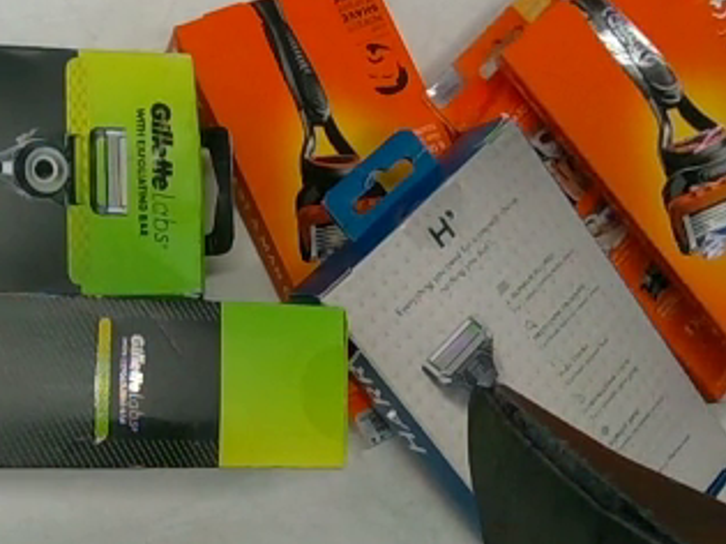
Query: Measured from the camera, is the spot at pixel (x=252, y=379) farther than the spot at pixel (x=293, y=252)? Answer yes or no.
Result: No.
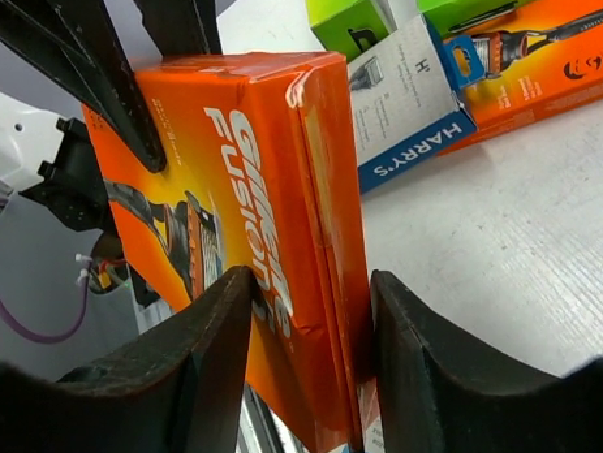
Query: Measured from the camera, is the spot at pixel (x=192, y=39) farther than the spot at pixel (x=332, y=417)? Answer yes or no.
Result: Yes.
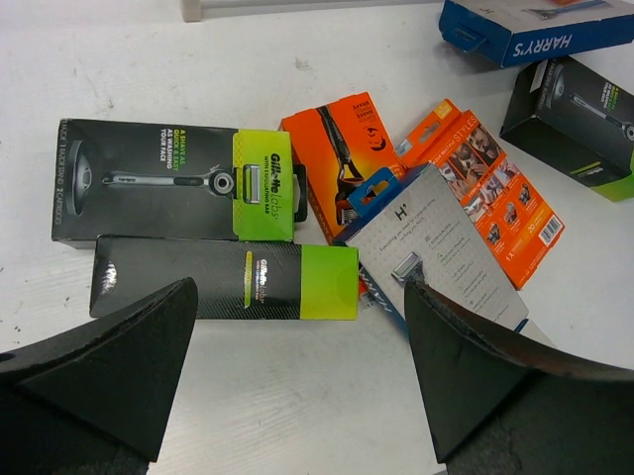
Query: Measured from the camera, is the spot at pixel (x=91, y=209) farther than the spot at pixel (x=221, y=86)? Answer yes or no.
Result: No.
